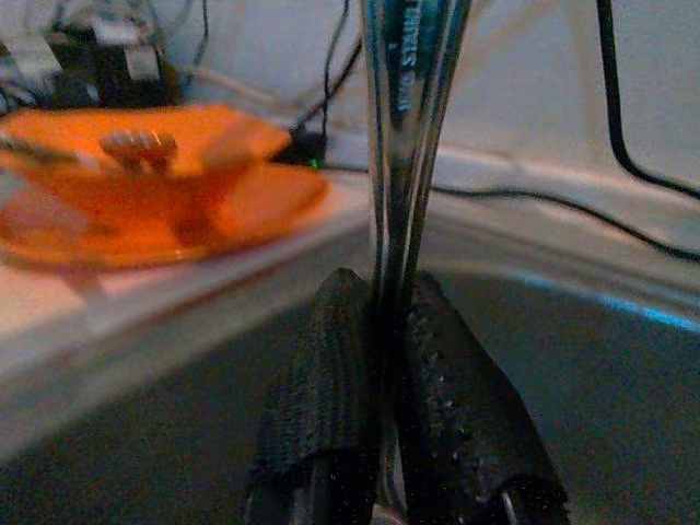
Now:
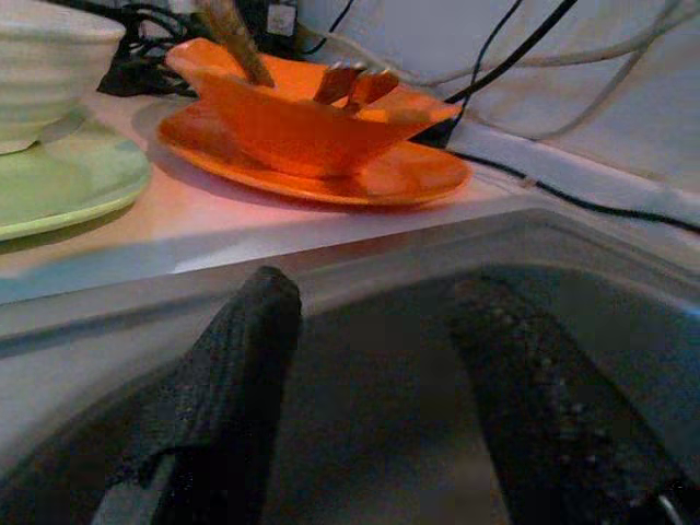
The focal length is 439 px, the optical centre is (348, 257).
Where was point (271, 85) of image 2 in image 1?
[74, 163]
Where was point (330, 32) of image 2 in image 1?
[196, 64]
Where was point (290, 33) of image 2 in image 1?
[157, 76]
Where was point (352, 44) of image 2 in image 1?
[214, 74]
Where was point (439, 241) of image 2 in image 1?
[290, 269]
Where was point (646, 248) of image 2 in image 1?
[504, 224]
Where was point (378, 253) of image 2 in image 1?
[221, 299]
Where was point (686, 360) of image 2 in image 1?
[539, 326]
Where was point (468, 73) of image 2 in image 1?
[321, 89]
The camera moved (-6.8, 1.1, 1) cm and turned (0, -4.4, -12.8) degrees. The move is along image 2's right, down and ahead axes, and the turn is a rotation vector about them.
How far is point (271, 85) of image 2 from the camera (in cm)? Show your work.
In image 1: (74, 163)
Lens distortion: small
Without the rotation = (74, 163) rotated by (0, 4.4, 12.8) degrees = (145, 115)
Shift in x = 145 - 271 = -126 px
Pixels from centre = 145 - 348 = -203 px
Depth = (focal length * move right - pixels from centre * move ahead) / shift = (439 * (-6.8) - (-203) * 1) / (-126) = (-2985.2 - (-203)) / (-126) = -2782.2 / (-126) = 22.1 cm
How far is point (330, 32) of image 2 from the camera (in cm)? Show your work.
In image 1: (196, 64)
Lens distortion: small
Without the rotation = (196, 64) rotated by (0, 4.4, 12.8) degrees = (278, 43)
Shift in x = 278 - 330 = -52 px
Pixels from centre = 278 - 348 = -70 px
Depth = (focal length * move right - pixels from centre * move ahead) / shift = (439 * (-6.8) - (-70) * 1) / (-52) = (-2985.2 - (-70)) / (-52) = -2915.2 / (-52) = 56.1 cm
